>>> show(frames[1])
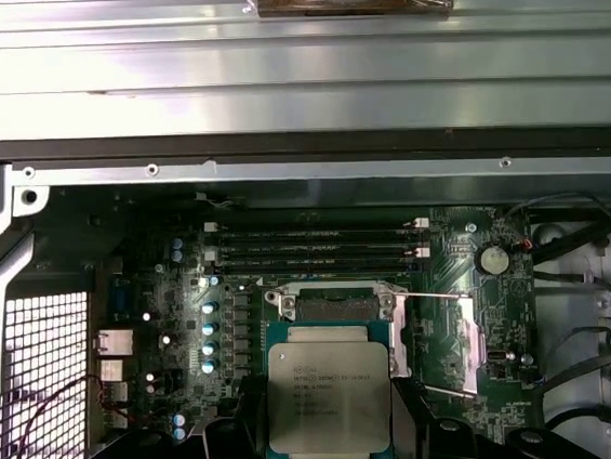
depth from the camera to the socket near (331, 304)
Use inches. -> 12.0 inches.
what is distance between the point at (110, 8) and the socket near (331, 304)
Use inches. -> roughly 11.7 inches
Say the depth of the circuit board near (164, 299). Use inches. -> 12.2 inches or so.
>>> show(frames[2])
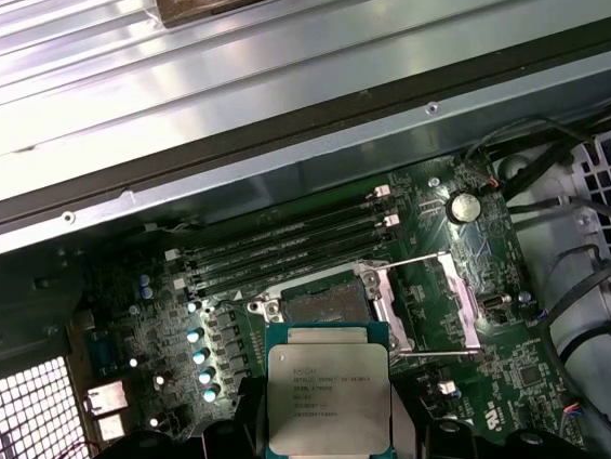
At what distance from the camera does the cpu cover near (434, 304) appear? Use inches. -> That's 11.7 inches.
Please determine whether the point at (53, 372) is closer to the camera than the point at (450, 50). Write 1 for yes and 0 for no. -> 1
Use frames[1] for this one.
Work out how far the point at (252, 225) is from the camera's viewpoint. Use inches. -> I'd say 12.3 inches.
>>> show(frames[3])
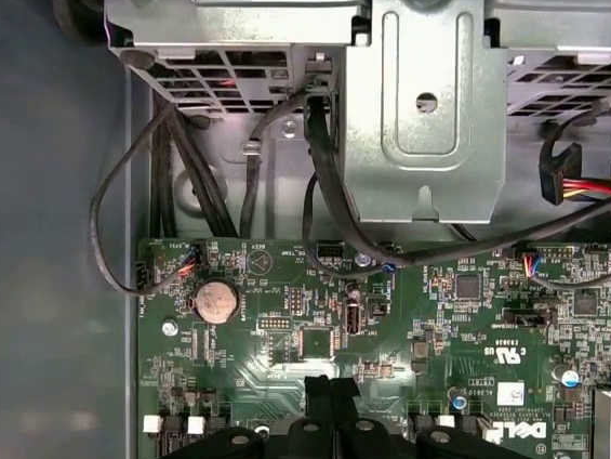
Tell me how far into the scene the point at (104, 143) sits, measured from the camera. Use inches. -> Close to 7.1 inches.
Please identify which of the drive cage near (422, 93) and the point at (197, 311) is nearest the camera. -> Going with the drive cage near (422, 93).
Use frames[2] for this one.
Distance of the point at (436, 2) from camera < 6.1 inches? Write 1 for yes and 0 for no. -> 0
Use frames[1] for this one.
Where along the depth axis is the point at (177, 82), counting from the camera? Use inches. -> Its depth is about 13.3 inches.
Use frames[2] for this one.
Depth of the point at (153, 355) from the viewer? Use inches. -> It's roughly 11.7 inches from the lens.
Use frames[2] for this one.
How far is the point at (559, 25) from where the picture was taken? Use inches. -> It's about 12.4 inches away.
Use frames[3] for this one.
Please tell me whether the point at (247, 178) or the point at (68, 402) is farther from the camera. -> Probably the point at (247, 178).
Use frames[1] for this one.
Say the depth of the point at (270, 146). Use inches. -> Estimated at 6.6 inches.
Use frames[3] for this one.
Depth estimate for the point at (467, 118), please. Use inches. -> Close to 5.0 inches.
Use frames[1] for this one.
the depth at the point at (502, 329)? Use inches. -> It's roughly 12.1 inches from the lens.
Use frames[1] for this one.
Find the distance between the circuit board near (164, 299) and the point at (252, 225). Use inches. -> 3.3 inches or so.
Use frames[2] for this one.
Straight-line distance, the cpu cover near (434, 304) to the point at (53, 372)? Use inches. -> Around 9.6 inches.
